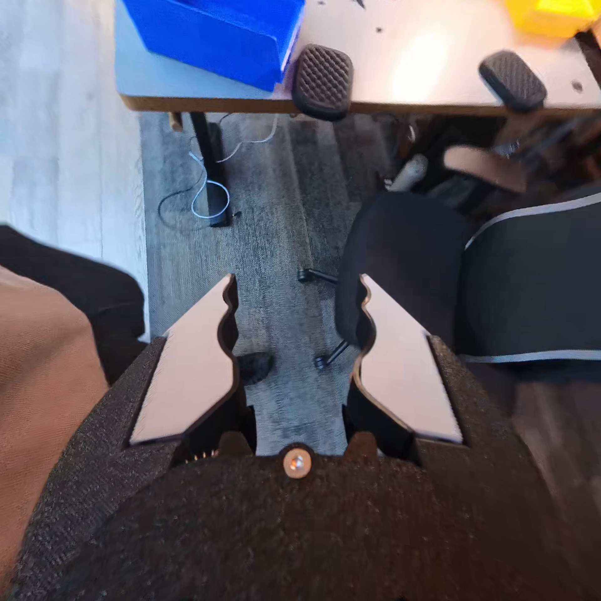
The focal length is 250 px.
> Does point (468, 103) sit beyond the 30 cm mark from the camera? Answer in JSON.
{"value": true}
> What's the depth to point (419, 281) in centimeters? Answer in JSON.
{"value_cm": 75.4}
> In this picture, how far from the camera is point (461, 189) in centimeters? Answer in JSON.
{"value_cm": 107.1}
> Find the distance between point (88, 74) and the camera. Give it in centimeters. Answer in JSON.
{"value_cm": 123.1}
> State how much farther from the camera point (62, 89) is than point (532, 174). Give it in centimeters. Answer in JSON.
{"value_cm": 18.8}
> Estimate the camera's range to point (113, 200). Give it in centimeters. Answer in JSON.
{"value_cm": 111.5}
